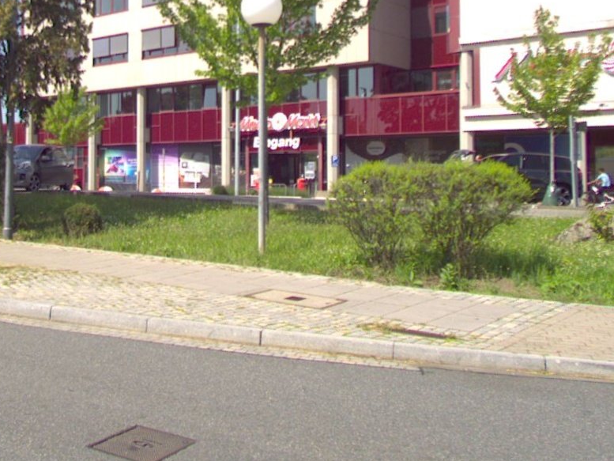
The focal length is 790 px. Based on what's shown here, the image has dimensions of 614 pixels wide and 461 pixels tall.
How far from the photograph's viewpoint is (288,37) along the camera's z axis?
500 inches

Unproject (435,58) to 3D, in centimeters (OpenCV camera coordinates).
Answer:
(712, -949, 4625)

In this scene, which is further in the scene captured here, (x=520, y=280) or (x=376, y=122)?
(x=376, y=122)

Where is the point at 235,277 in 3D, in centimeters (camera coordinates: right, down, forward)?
(-84, 52, 921)

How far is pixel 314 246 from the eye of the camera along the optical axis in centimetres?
1118

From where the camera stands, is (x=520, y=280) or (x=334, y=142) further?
(x=334, y=142)

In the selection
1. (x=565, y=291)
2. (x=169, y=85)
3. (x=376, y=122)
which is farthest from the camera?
(x=169, y=85)

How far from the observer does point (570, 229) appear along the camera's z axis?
41.4 feet

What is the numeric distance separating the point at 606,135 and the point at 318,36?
30.5m

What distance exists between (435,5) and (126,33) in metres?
20.4

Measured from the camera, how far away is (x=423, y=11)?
152 feet

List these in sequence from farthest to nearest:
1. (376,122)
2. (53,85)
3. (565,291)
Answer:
1. (376,122)
2. (53,85)
3. (565,291)

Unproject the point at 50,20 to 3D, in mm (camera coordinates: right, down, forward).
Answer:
(-4397, -3504, 12895)

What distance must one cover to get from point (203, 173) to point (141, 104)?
6401 mm

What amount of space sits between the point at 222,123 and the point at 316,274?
3998 centimetres

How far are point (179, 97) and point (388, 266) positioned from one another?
160 feet

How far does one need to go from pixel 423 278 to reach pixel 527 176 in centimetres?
153

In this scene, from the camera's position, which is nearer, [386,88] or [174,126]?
[386,88]

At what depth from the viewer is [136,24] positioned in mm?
51870

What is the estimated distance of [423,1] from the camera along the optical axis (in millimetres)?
46302

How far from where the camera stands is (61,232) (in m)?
13.5

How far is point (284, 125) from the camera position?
46415 millimetres

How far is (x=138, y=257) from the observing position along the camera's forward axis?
11374mm
